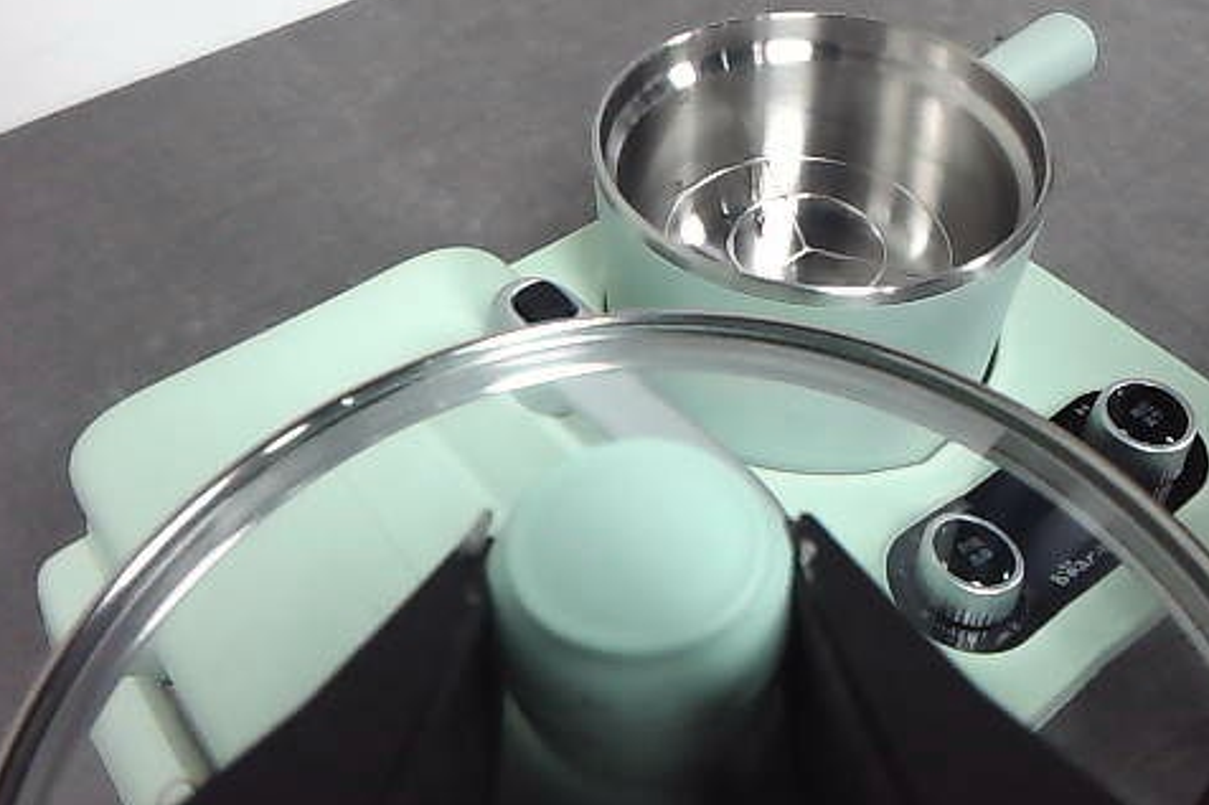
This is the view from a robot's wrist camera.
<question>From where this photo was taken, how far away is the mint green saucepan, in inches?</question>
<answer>17.9 in.</answer>
